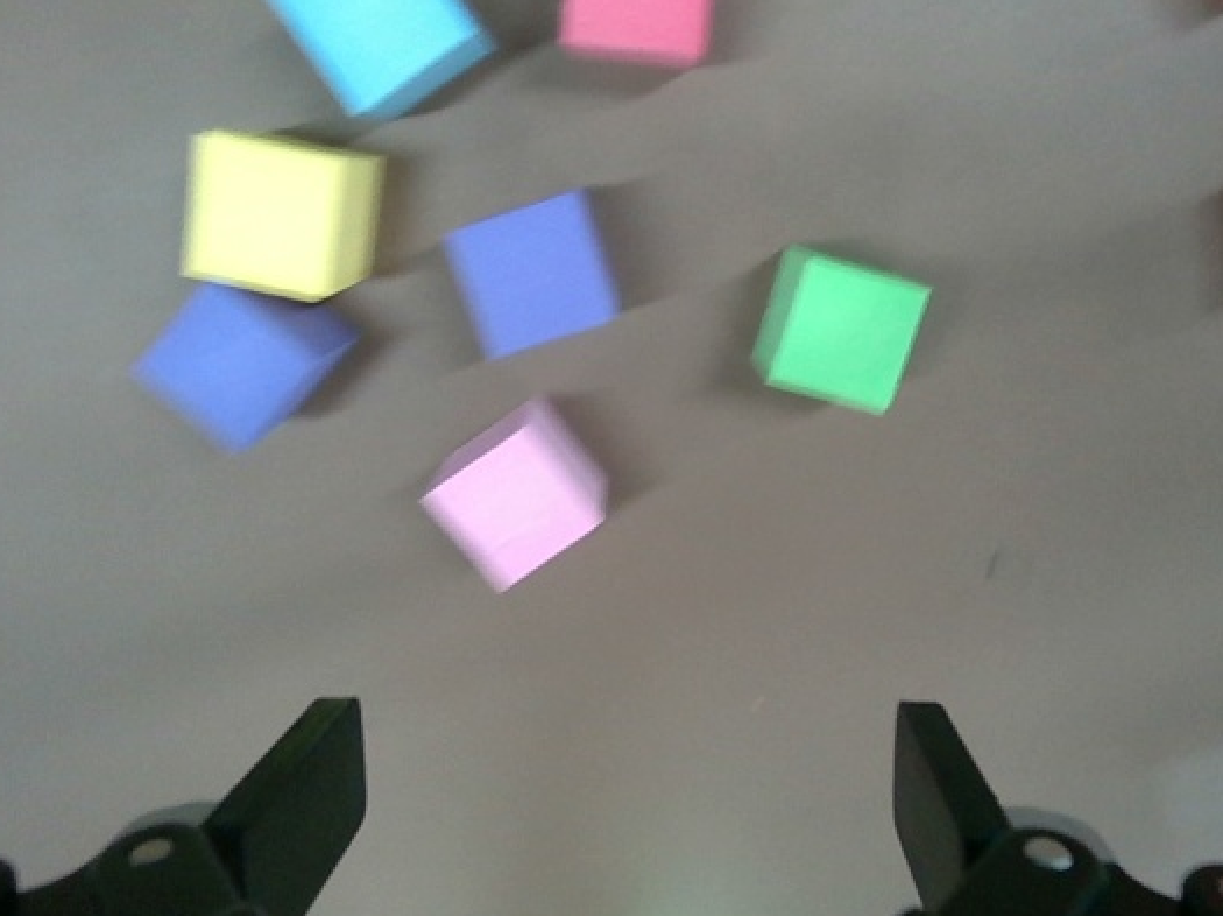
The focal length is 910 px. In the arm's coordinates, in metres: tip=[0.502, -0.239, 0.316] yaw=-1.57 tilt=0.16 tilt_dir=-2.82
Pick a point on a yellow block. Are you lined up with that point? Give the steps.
Yellow block: pixel (283, 220)
Spot straight below the gripper: (633, 380)
Offset right in the image ≈ -0.151 m
Offset up in the image ≈ 0.089 m
Image right, in the arm's axes = (cos(yaw), sin(yaw)) = (cos(-1.57), sin(-1.57)) = (0.001, -1.000)
Image up, in the arm's axes = (-sin(yaw), cos(yaw)) = (1.000, 0.001)
Move = offset right × image right + offset up × image up = -0.151 × (0.001, -1.000) + 0.089 × (1.000, 0.001) = (0.089, 0.151) m
New position = tip + move = (0.502, -0.239) + (0.089, 0.151) = (0.591, -0.088) m
Distance to move = √(0.089² + 0.151²) = 0.175 m
Lined up (within 0.02 m)? 0.175 ≥ 0.02, so no
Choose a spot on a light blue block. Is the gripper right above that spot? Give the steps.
Light blue block: pixel (369, 5)
Spot straight below the gripper: (633, 380)
Offset right in the image ≈ -0.105 m
Offset up in the image ≈ 0.176 m
Image right, in the arm's axes = (cos(yaw), sin(yaw)) = (cos(-1.57), sin(-1.57)) = (0.001, -1.000)
Image up, in the arm's axes = (-sin(yaw), cos(yaw)) = (1.000, 0.001)
Move = offset right × image right + offset up × image up = -0.105 × (0.001, -1.000) + 0.176 × (1.000, 0.001) = (0.176, 0.105) m
New position = tip + move = (0.502, -0.239) + (0.176, 0.105) = (0.678, -0.134) m
Distance to move = √(0.176² + 0.105²) = 0.205 m
Lined up (within 0.02 m)? 0.205 ≥ 0.02, so no
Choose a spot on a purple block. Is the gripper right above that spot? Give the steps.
Purple block: pixel (520, 492)
Spot straight below the gripper: (633, 380)
Offset right in the image ≈ -0.056 m
Offset up in the image ≈ -0.042 m
Image right, in the arm's axes = (cos(yaw), sin(yaw)) = (cos(-1.57), sin(-1.57)) = (0.001, -1.000)
Image up, in the arm's axes = (-sin(yaw), cos(yaw)) = (1.000, 0.001)
Move = offset right × image right + offset up × image up = -0.056 × (0.001, -1.000) + (-0.042) × (1.000, 0.001) = (-0.042, 0.056) m
New position = tip + move = (0.502, -0.239) + (-0.042, 0.056) = (0.460, -0.183) m
Distance to move = √((-0.042)² + 0.056²) = 0.070 m
Lined up (within 0.02 m)? 0.070 ≥ 0.02, so no
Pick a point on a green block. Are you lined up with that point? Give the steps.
Green block: pixel (842, 325)
Spot straight below the gripper: (633, 380)
Offset right in the image ≈ 0.098 m
Offset up in the image ≈ 0.036 m
Image right, in the arm's axes = (cos(yaw), sin(yaw)) = (cos(-1.57), sin(-1.57)) = (0.001, -1.000)
Image up, in the arm's axes = (-sin(yaw), cos(yaw)) = (1.000, 0.001)
Move = offset right × image right + offset up × image up = 0.098 × (0.001, -1.000) + 0.036 × (1.000, 0.001) = (0.036, -0.098) m
New position = tip + move = (0.502, -0.239) + (0.036, -0.098) = (0.538, -0.337) m
Distance to move = √(0.036² + (-0.098)²) = 0.104 m
Lined up (within 0.02 m)? 0.104 ≥ 0.02, so no
